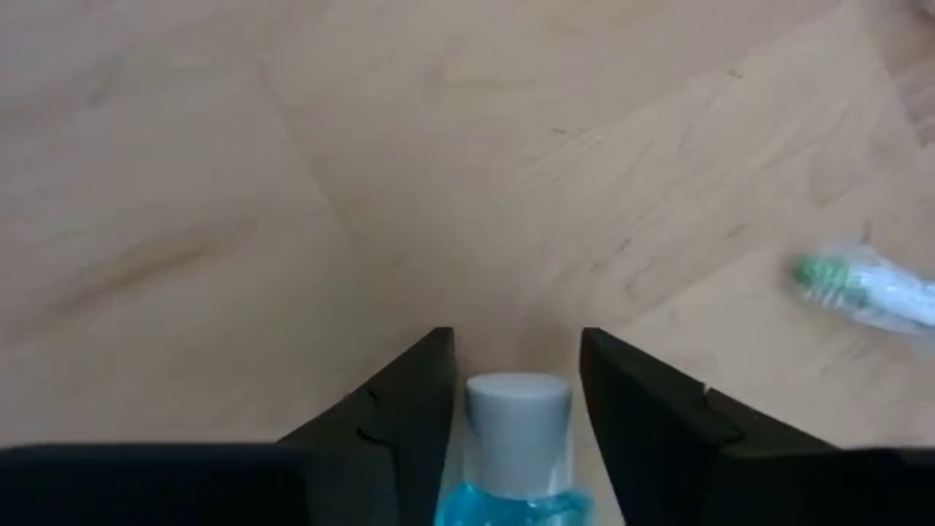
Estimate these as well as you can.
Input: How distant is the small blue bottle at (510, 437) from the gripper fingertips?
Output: 1.1 inches
